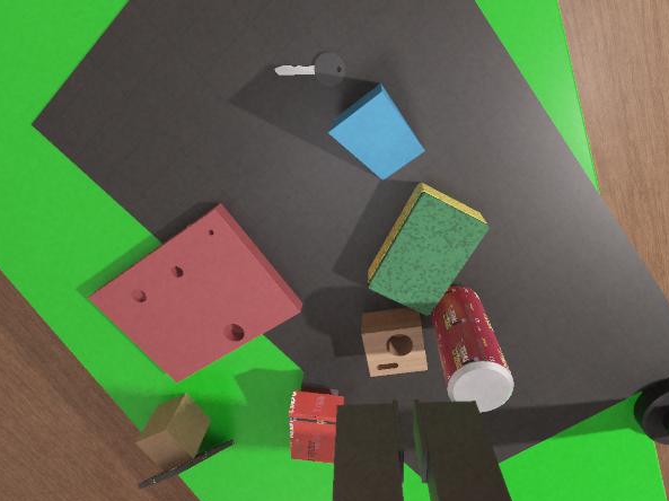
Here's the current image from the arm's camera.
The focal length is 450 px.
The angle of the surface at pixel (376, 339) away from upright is 89 degrees.
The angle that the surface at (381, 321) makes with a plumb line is 0 degrees.
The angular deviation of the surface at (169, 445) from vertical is 89 degrees.
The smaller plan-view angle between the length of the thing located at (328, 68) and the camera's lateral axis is 7 degrees.
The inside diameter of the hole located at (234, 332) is 2.3 cm.
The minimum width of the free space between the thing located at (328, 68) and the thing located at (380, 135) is 2.1 cm.
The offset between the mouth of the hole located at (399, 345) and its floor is 3.5 cm.
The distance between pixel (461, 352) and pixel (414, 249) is 10.3 cm.
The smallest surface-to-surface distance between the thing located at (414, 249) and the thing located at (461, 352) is 0.6 cm.
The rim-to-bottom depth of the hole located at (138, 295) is 0.6 cm.
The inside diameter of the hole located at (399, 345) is 2.8 cm.
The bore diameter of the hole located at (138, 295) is 1.6 cm.
